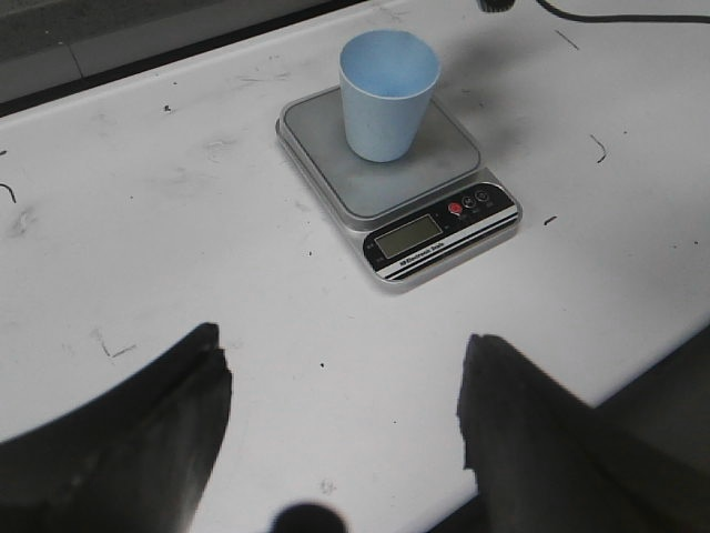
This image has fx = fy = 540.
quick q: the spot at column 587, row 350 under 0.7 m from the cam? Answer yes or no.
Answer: yes
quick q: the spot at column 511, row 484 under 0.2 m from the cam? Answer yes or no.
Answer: yes
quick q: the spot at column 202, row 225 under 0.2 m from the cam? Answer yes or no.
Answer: no
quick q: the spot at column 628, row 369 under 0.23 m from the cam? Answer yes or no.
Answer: no
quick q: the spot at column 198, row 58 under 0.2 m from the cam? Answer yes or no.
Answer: no
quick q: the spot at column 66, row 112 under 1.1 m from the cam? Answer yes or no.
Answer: yes
